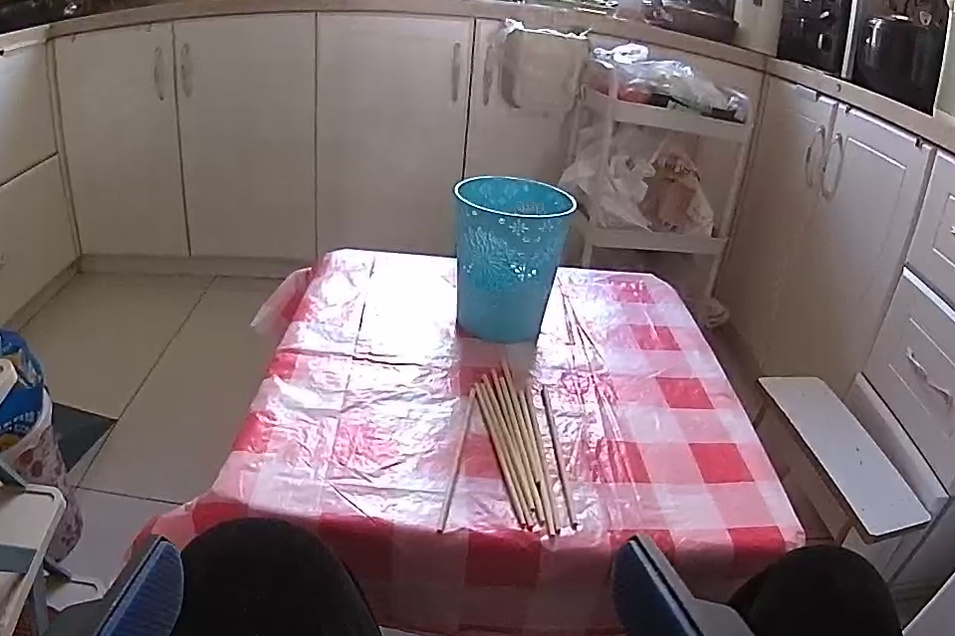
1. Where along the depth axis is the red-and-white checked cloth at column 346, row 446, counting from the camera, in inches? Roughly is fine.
around 21 in
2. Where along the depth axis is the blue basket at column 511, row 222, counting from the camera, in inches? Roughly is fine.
around 23 in
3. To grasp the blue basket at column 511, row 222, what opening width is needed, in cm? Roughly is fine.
around 11 cm
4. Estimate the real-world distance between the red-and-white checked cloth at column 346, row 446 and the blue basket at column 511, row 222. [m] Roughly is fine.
around 0.27 m
